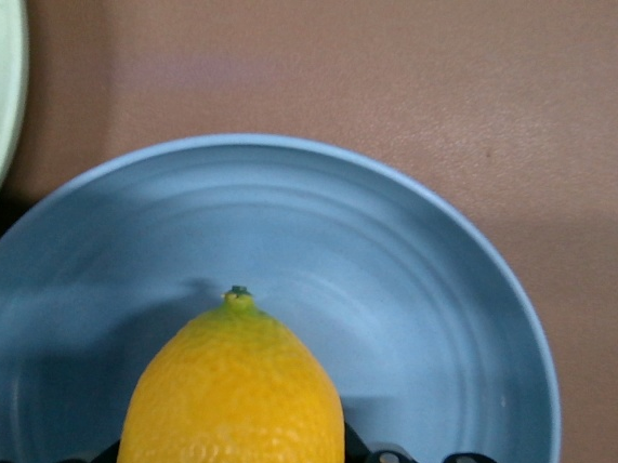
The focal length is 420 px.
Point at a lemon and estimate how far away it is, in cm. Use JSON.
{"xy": [234, 426], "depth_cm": 9.0}
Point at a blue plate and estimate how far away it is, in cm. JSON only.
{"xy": [415, 314], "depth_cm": 14.0}
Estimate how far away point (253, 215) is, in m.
0.135
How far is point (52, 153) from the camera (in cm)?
14.2
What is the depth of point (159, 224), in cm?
13.4
